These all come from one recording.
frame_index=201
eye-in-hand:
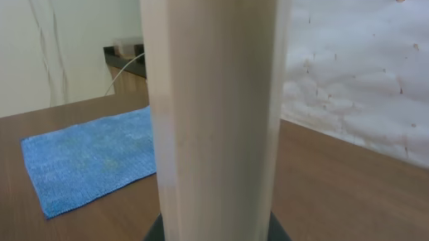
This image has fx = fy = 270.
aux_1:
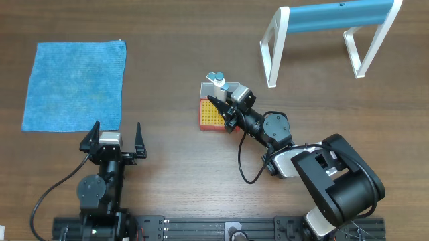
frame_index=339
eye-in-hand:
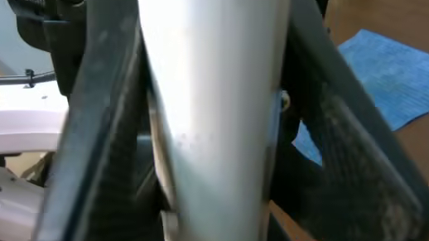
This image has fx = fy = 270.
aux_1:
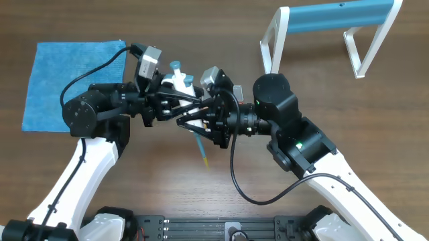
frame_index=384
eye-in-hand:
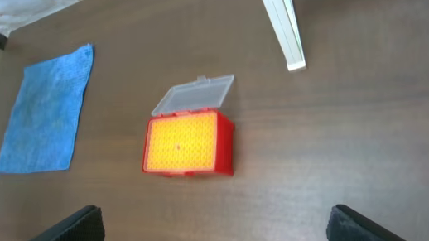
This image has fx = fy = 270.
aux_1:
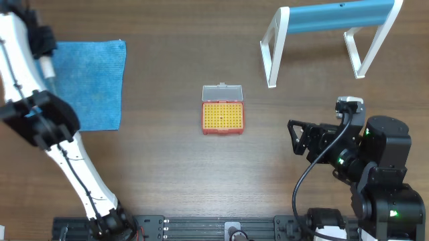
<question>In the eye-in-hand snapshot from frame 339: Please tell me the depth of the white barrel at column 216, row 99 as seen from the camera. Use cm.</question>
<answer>5.2 cm, roughly.</answer>
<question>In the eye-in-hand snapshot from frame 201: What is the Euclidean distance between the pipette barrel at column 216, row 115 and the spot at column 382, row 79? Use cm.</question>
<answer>roughly 48.2 cm</answer>
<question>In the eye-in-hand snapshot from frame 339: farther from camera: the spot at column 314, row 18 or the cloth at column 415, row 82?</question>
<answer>The cloth at column 415, row 82 is further.</answer>
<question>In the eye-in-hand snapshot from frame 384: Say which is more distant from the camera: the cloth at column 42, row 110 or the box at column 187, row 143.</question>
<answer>The cloth lies farther out.</answer>
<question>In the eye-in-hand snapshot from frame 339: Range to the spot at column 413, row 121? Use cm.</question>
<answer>Around 43.4 cm.</answer>
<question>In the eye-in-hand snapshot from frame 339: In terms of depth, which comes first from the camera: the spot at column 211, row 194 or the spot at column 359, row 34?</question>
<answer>Looks like the spot at column 211, row 194.</answer>
